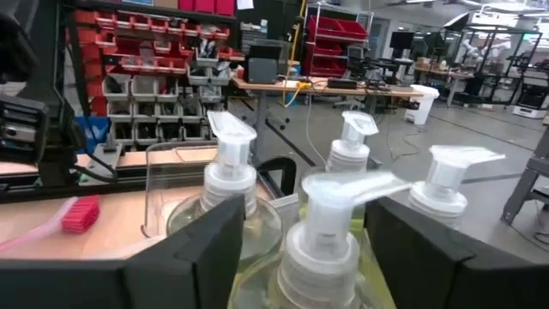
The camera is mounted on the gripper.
How far ahead along the tool axis is the red brush seen at column 77, row 215 from the TCP (inches)? Round it. Leave out the unit.
Answer:
10
Quick one: is the red brush seen at column 77, row 215 leftward of the tool tip?
Answer:
yes
How far is the bottle seen at column 307, row 277 from me, looking through this camera (inches)? Round it. Leave out the unit.
Answer:
4
